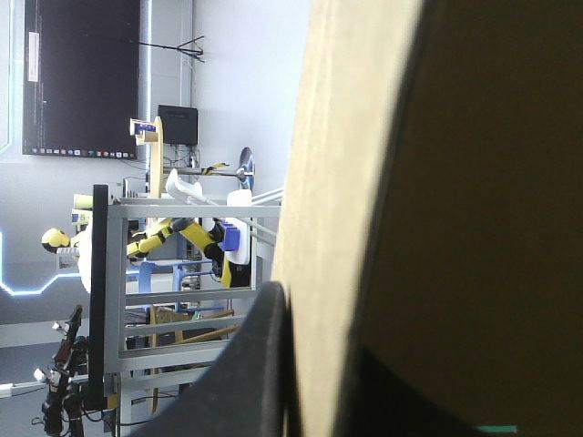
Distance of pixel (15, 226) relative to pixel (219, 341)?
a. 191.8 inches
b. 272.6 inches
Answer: a
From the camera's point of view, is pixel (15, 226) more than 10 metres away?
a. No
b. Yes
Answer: a
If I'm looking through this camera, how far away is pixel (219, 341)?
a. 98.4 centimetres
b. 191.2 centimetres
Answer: b
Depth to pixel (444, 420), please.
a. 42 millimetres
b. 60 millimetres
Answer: b
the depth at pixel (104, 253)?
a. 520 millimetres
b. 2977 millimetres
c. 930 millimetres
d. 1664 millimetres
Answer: d
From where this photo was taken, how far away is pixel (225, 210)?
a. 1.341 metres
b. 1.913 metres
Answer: b
